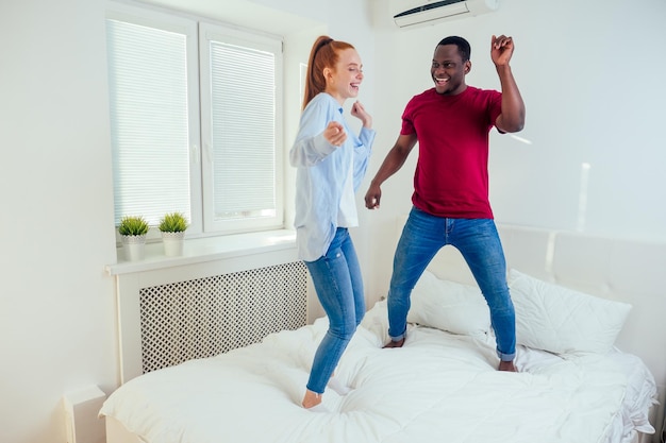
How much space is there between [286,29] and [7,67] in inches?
59.7

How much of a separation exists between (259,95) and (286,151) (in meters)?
0.37

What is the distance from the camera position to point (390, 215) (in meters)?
3.07

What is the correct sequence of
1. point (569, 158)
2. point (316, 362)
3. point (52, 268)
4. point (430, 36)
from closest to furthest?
1. point (316, 362)
2. point (52, 268)
3. point (569, 158)
4. point (430, 36)

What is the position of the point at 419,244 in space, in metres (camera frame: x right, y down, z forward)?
(0.36, 0.10, 2.08)

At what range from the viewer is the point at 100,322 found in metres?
2.15

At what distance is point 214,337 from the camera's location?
2508mm

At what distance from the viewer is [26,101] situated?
1.89m

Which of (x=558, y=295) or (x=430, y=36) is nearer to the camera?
(x=558, y=295)

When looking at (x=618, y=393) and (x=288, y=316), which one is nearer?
(x=618, y=393)

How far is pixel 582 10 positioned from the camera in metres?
2.28

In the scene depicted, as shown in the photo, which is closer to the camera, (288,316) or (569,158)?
(569,158)

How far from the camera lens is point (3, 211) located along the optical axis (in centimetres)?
187

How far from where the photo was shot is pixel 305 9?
2.70 m

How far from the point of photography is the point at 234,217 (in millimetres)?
2926

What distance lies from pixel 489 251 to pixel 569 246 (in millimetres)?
605

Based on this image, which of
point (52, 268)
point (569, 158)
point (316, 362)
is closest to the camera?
point (316, 362)

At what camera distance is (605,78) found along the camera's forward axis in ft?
7.34

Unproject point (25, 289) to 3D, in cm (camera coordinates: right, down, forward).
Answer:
(-118, 26, 194)

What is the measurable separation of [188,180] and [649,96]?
2.19 m

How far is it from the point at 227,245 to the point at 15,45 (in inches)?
49.1

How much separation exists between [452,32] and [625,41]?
2.77 feet

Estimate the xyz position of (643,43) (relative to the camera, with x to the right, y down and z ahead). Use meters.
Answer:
(1.31, -0.75, 2.13)
